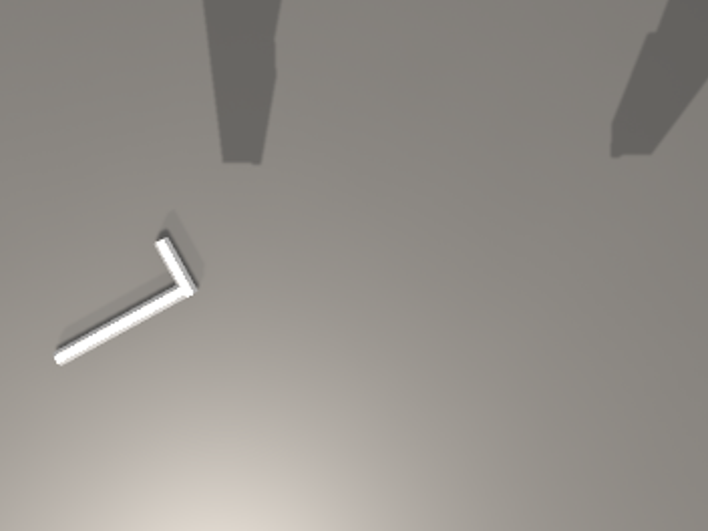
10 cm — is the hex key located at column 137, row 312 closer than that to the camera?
no
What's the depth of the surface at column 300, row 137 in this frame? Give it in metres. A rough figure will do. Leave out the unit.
0.21
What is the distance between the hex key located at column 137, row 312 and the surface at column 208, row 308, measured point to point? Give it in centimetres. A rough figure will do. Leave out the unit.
2
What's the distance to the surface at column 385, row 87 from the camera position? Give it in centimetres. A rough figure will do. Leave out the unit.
21
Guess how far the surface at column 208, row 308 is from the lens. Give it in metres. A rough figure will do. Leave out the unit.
0.21
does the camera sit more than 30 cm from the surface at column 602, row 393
no
